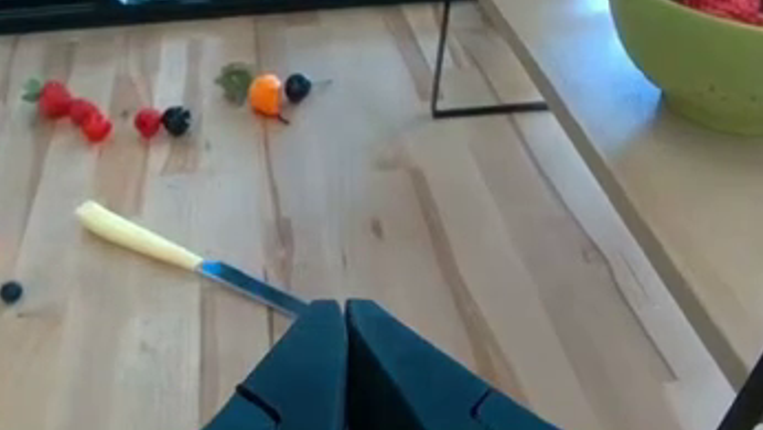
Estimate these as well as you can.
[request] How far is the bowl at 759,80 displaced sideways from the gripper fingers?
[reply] Compared with the fingertips, the bowl at 759,80 sits off to the side by 0.179 meters to the right.
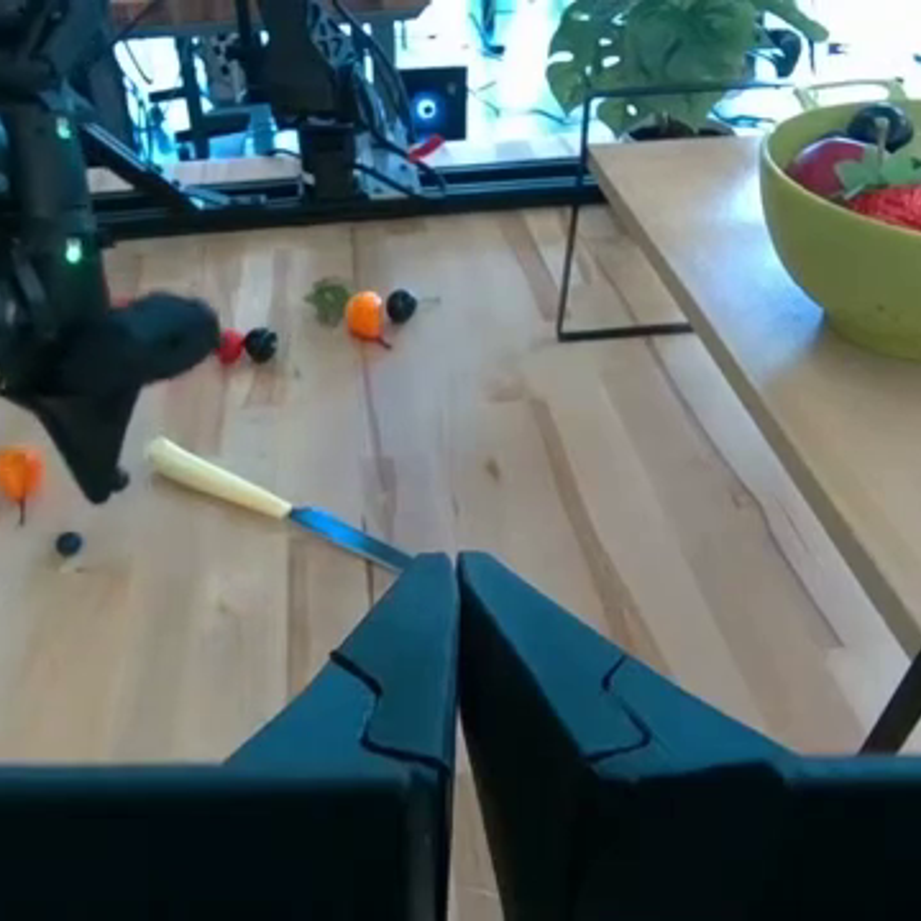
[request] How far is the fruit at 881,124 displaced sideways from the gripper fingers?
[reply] Compared with the fingertips, the fruit at 881,124 sits off to the side by 0.189 meters to the right.
